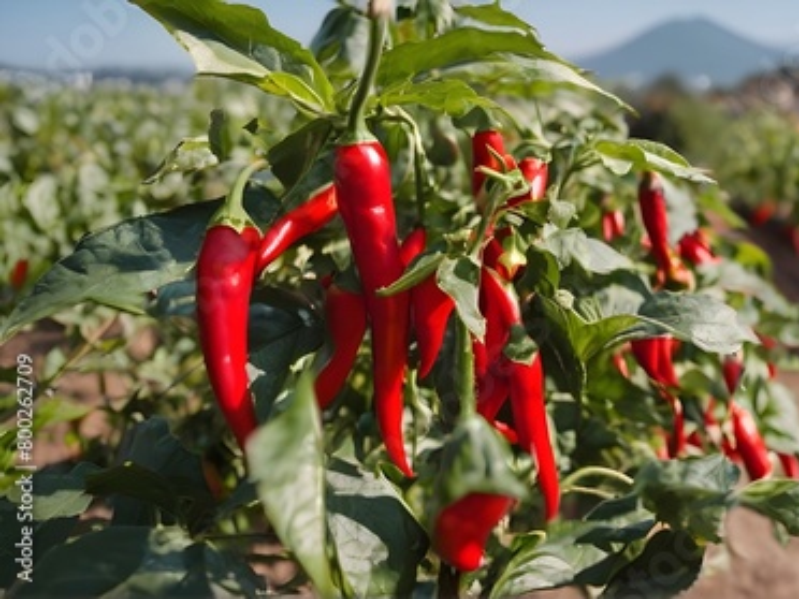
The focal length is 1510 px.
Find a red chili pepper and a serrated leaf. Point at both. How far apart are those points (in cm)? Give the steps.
Red chili pepper: at (379, 273), depth ≈ 58.5 cm
Serrated leaf: at (647, 159), depth ≈ 62.0 cm
Offset across the image ≈ 11.7 cm
Depth offset = 62.0 − 58.5 = 3.5 cm
Straight-line distance = √(offset across the image² + depth offset²) = √(11.7² + 3.5²) = 12.2 cm
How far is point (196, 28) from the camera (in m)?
0.582
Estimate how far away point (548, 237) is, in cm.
62.1
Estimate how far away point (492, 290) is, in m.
0.599
